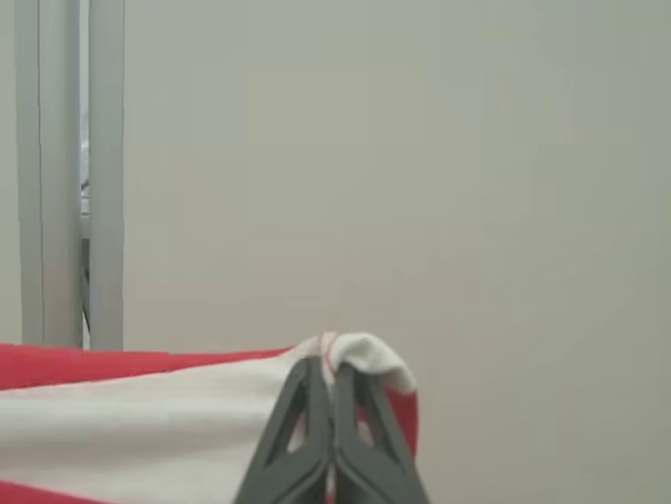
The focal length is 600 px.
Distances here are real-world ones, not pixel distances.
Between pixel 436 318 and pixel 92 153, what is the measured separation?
23.8 centimetres

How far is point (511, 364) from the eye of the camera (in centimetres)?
33.5

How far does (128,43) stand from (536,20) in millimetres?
239

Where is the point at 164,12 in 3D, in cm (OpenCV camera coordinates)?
(-10.4, -14.4, 36.3)

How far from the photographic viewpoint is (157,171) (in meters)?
0.37

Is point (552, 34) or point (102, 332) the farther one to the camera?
point (102, 332)

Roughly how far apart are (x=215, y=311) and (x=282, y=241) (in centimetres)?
6.2

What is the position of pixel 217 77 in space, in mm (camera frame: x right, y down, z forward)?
(-70, -104, 359)

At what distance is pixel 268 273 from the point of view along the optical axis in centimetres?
36.2

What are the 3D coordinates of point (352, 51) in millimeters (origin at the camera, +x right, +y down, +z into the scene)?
(9, -113, 341)

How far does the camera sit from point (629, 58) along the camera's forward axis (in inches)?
12.21

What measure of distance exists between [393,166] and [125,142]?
0.17 metres

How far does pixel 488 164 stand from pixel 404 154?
0.151ft

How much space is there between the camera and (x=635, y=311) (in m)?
0.32

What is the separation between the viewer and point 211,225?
36.7 centimetres

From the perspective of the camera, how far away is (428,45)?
33.2cm

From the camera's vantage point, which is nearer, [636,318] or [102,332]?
[636,318]

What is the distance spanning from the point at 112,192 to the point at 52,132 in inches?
2.20

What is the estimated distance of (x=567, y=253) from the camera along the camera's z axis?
32.5cm

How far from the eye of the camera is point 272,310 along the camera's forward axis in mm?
363
